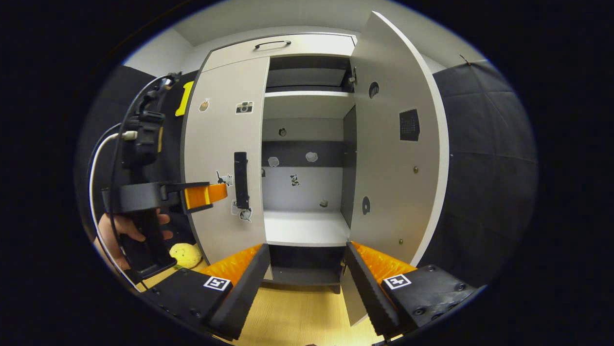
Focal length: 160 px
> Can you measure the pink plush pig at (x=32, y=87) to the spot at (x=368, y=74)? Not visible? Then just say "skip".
skip
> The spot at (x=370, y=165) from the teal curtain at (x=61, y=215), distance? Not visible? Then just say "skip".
skip
